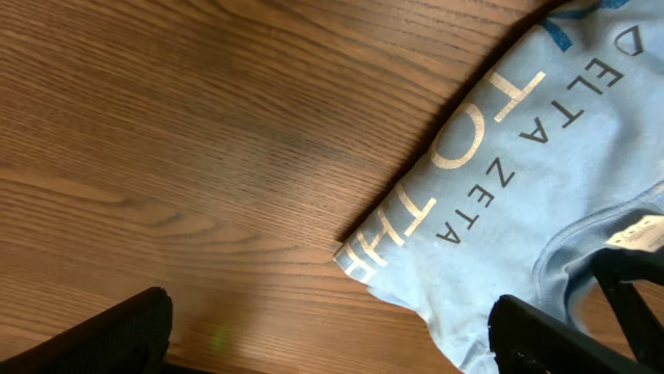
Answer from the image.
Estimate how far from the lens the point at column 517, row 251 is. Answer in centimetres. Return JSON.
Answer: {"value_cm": 21.4}
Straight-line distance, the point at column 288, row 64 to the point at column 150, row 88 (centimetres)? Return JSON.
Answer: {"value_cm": 9.0}
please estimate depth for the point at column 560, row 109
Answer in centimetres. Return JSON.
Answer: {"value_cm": 16.8}
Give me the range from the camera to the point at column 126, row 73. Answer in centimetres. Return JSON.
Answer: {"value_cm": 20.7}
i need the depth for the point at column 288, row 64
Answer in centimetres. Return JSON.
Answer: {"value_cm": 20.3}
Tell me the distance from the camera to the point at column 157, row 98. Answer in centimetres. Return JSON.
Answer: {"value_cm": 21.5}
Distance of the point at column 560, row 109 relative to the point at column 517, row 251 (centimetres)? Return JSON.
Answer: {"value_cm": 9.3}
